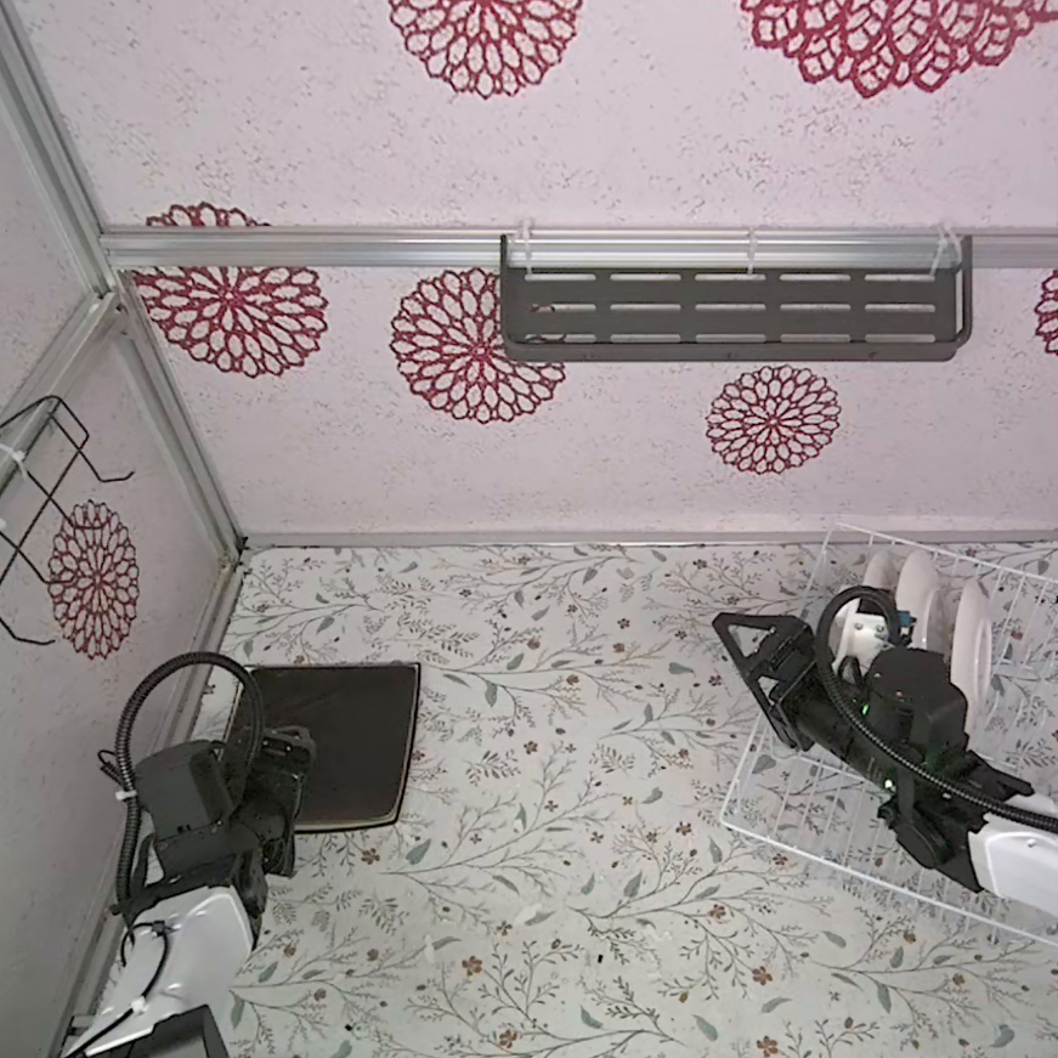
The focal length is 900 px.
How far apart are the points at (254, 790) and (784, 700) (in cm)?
45.9
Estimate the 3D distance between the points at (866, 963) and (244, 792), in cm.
60.0
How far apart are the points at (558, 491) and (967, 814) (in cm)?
75.1
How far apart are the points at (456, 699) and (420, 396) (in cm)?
37.0
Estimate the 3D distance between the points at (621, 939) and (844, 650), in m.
0.37
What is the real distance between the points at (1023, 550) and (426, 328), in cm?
83.1
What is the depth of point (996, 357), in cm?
107.6
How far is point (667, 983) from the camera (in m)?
0.86
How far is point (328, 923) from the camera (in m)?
0.90
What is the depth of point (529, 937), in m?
0.89
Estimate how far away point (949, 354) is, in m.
0.96
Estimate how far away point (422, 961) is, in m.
0.88
